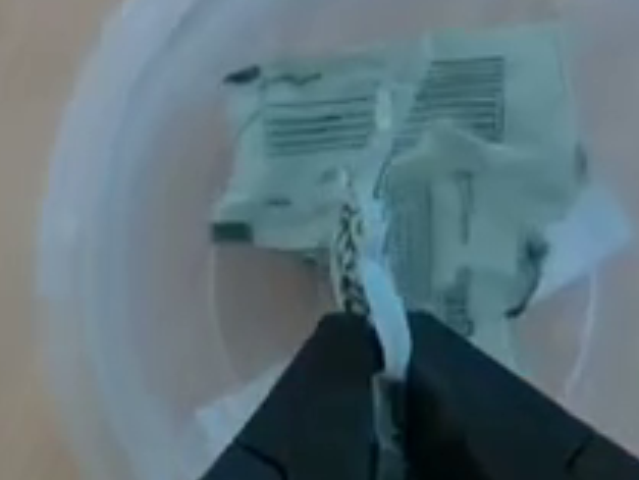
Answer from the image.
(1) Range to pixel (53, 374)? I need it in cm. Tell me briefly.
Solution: Somewhere near 15.9cm.
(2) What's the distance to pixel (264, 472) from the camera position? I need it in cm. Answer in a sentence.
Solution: That's 7.1cm.
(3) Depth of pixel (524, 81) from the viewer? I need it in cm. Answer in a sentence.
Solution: I'd say 15.1cm.
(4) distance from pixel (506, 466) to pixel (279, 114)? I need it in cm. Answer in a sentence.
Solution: I get 8.6cm.
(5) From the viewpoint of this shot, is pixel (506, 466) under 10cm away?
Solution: yes
